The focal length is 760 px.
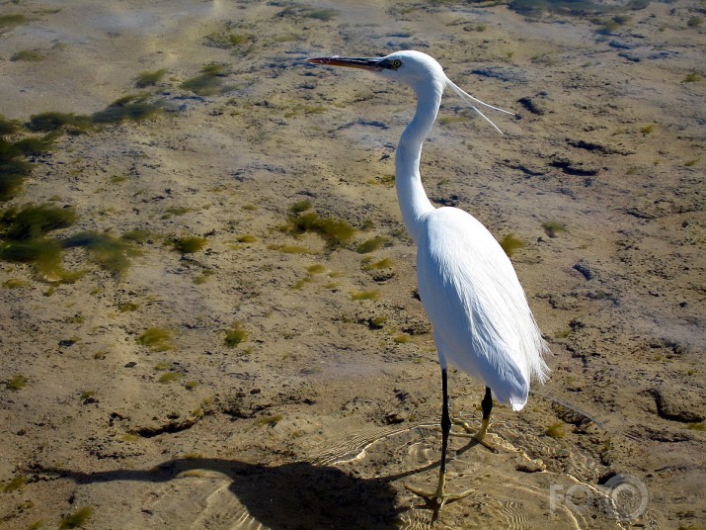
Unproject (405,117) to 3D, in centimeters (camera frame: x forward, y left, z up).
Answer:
(523, -36, 101)

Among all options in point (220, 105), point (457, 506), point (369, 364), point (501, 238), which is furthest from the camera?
point (220, 105)

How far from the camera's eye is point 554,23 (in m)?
6.58

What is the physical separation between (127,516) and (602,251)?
2.69 meters

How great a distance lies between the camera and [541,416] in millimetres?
3121

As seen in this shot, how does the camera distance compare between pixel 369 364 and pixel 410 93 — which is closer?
pixel 369 364

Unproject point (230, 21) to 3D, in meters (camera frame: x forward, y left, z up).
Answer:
(6.54, 1.05, 2.08)

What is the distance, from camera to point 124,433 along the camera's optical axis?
3025 millimetres

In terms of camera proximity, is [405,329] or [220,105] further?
[220,105]

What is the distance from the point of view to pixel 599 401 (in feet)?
10.3

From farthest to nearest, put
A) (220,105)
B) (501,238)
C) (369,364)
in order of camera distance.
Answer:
(220,105)
(501,238)
(369,364)

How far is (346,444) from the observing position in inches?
118

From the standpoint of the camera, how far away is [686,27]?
21.1ft

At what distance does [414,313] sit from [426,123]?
0.97m

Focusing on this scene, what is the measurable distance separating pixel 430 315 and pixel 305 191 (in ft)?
6.00

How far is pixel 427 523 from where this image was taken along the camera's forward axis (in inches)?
109

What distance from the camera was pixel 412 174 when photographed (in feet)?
10.7

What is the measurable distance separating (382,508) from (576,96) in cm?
367

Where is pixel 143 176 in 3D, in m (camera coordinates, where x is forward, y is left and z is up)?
(4.59, 1.26, 0.53)

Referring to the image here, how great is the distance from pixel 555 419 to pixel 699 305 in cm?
108

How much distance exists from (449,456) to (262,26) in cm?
454

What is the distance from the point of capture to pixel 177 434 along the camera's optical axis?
3051mm
